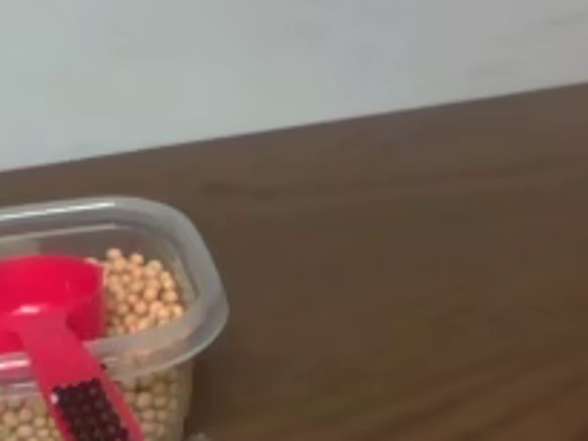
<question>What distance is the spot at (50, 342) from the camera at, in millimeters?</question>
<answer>Maybe 288 millimeters.</answer>
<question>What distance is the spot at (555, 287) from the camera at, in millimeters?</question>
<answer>Maybe 479 millimeters.</answer>
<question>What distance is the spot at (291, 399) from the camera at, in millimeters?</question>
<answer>Maybe 394 millimeters.</answer>
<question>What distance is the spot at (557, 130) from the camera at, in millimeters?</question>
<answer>Maybe 656 millimeters.</answer>
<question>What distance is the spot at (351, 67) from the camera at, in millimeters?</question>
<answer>Maybe 667 millimeters.</answer>
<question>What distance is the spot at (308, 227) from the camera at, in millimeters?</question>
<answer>Maybe 531 millimeters.</answer>
